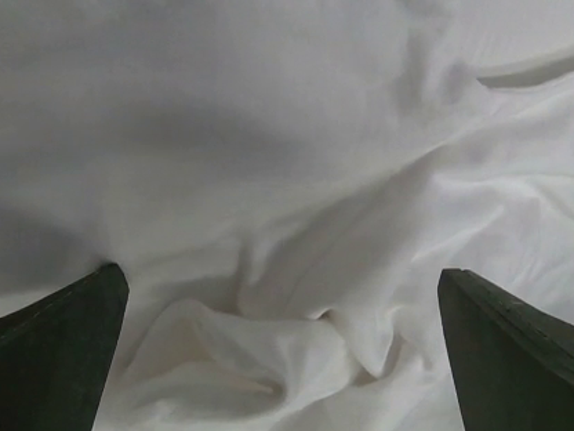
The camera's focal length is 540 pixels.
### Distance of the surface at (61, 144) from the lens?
12.2 centimeters

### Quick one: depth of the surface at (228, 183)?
14.9 centimeters

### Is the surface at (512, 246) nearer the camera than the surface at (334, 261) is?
no

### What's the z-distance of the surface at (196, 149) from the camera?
13.8 centimeters

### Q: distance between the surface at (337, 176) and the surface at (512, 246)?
12.0 centimeters

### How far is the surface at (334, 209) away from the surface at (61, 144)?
8.6 centimeters

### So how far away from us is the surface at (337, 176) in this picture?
16.5 centimeters

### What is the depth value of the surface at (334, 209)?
17.5 centimeters

